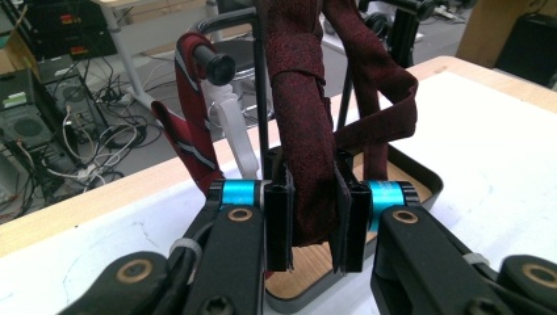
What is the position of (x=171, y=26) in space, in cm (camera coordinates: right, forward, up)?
(-60.2, 160.8, 73.7)

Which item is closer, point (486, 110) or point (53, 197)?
point (486, 110)

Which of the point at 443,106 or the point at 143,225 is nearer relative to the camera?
the point at 143,225

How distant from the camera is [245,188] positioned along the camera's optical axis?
0.286 feet

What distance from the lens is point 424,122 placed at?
1.282 feet

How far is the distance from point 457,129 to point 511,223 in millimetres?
151

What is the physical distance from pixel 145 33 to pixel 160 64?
61.9cm

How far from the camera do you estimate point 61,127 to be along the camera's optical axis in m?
1.213

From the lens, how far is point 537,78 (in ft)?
5.369

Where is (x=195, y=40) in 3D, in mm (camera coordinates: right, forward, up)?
(-37, 128, 53)

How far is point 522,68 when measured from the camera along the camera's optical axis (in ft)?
5.540

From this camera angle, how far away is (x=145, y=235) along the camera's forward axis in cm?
27.3

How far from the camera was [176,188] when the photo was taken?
1.044 feet

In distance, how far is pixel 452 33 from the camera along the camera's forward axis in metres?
2.378

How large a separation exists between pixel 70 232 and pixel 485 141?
483mm

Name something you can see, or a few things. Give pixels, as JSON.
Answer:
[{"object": "dark red tie", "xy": [309, 131]}, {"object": "striped red tie", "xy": [191, 131]}]

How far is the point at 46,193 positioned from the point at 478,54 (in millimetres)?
2526

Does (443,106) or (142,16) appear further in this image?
(142,16)
